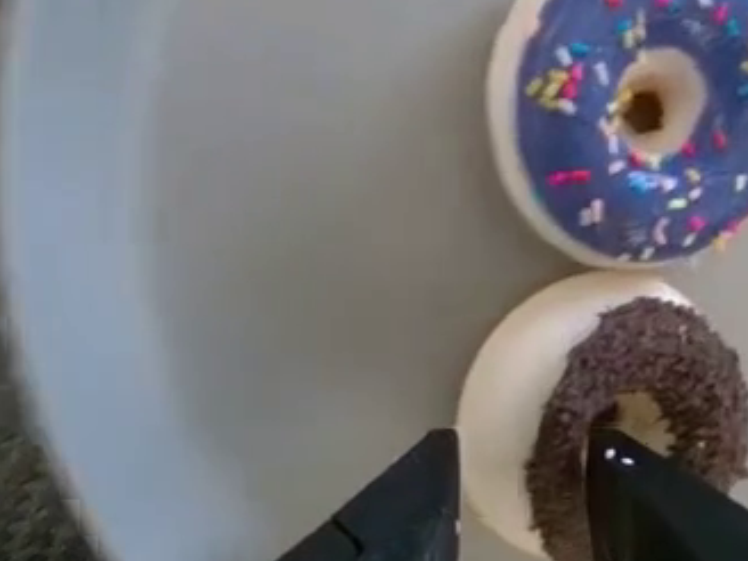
Query: Would someone who claims the purple-iced sprinkled donut at [651, 94] lies left of the image centre be mistaken?
Result: Yes.
Query: To move the purple-iced sprinkled donut at [651, 94] to the centre of the picture, should it be slid right or left?
Result: Left.
